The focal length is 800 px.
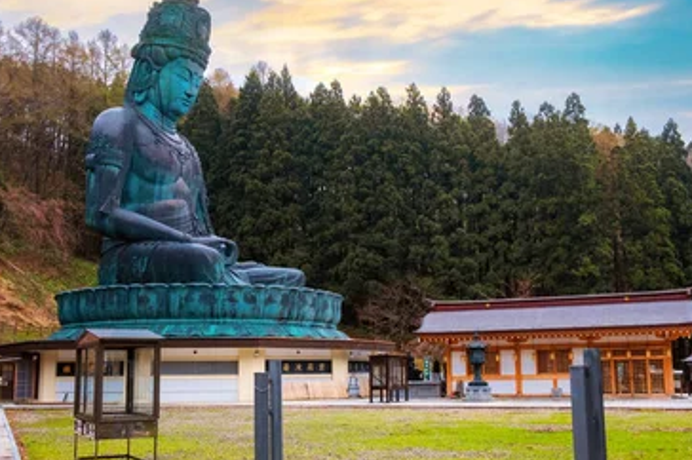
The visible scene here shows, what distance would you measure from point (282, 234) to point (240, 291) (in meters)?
20.0

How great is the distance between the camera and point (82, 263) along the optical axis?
157ft

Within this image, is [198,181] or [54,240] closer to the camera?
[198,181]

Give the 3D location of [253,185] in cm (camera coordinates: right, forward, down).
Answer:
(-516, 4501, -250)

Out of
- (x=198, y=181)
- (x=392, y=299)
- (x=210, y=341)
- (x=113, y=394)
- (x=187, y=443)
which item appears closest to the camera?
(x=113, y=394)

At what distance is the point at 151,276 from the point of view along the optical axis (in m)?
25.0

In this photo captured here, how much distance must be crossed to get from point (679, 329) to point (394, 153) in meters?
22.4

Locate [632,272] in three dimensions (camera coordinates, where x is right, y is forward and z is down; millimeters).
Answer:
(13749, 38233, 2057)

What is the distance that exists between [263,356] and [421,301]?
1794 centimetres

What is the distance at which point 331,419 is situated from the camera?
16.3 m

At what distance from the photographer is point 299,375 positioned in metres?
26.1

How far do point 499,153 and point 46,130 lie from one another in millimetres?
28530

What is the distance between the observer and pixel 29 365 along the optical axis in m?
25.5

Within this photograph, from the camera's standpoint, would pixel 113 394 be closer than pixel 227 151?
Yes

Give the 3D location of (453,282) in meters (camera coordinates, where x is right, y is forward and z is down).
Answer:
(5.67, 42.09, 2.76)

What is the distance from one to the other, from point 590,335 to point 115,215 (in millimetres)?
15679

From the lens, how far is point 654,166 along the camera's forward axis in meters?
41.9

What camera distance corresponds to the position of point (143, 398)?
33.2ft

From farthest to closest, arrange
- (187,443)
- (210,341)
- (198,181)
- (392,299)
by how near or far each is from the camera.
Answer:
1. (392,299)
2. (198,181)
3. (210,341)
4. (187,443)

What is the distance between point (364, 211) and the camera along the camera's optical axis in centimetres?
4368

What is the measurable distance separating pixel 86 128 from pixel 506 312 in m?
33.3

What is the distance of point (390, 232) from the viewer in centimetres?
4318

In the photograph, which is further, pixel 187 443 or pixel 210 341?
pixel 210 341
